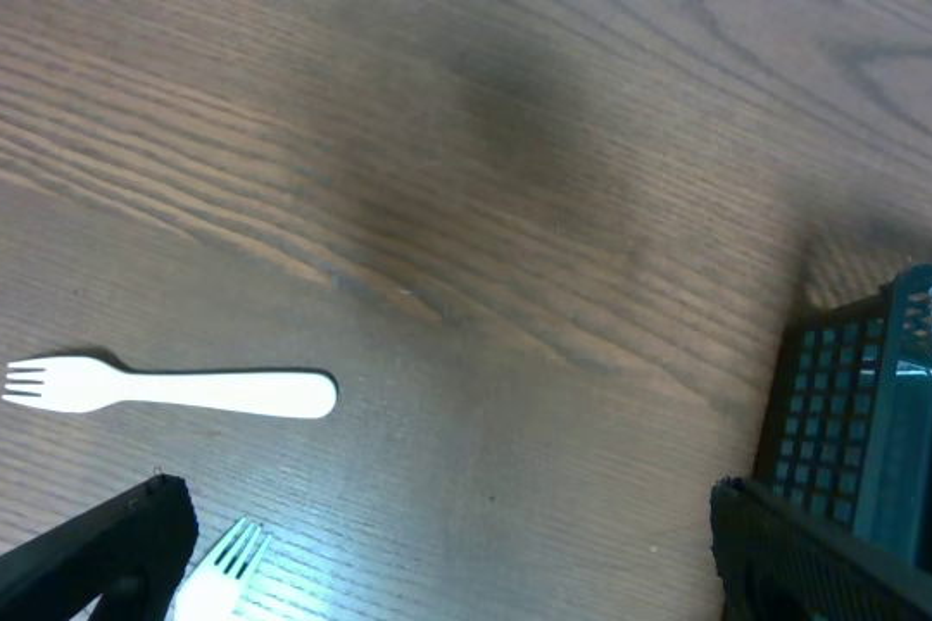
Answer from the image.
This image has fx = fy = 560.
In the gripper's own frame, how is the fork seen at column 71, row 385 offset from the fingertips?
Left by 184 mm, then down by 82 mm, then forward by 159 mm
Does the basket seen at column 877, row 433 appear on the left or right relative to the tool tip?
Right
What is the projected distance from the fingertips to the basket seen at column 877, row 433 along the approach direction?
About 123 mm
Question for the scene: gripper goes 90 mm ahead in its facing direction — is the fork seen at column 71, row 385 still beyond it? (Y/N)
Y
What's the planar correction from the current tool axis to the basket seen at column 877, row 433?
Right by 188 mm, then down by 81 mm
